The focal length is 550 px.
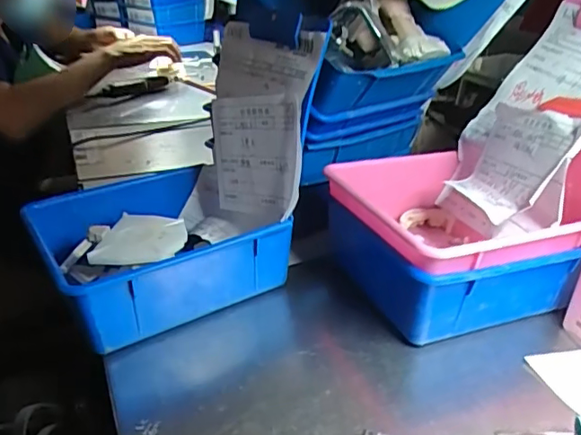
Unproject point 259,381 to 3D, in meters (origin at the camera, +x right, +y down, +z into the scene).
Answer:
(-0.021, 0.108, 0.359)

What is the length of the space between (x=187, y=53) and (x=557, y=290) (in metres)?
1.075

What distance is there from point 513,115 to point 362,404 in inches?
9.92

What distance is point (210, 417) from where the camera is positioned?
0.330 metres

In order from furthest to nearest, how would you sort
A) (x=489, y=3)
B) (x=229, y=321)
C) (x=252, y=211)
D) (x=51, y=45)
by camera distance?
(x=51, y=45)
(x=489, y=3)
(x=252, y=211)
(x=229, y=321)

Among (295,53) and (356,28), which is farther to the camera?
(356,28)

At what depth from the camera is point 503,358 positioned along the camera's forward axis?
38.2 centimetres

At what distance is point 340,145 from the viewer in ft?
1.674

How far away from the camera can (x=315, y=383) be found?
351mm

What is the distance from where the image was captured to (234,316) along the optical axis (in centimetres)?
41.8

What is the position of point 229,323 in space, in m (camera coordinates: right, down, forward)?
(-0.046, 0.080, 0.413)

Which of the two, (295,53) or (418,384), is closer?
(418,384)

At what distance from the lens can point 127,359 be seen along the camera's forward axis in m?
0.381

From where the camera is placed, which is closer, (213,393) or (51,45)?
(213,393)

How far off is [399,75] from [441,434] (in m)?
0.303

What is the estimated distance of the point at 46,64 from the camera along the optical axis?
1.054 metres

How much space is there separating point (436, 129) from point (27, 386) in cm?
60.0

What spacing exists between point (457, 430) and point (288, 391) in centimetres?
10.4

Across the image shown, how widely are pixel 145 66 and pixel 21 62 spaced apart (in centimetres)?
24.6

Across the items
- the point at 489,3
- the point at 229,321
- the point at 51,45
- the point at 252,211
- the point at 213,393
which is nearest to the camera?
the point at 213,393

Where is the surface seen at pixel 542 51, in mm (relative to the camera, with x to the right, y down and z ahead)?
(216, -142, 468)

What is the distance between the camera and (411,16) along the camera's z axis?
521 millimetres

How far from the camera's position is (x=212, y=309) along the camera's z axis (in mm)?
415
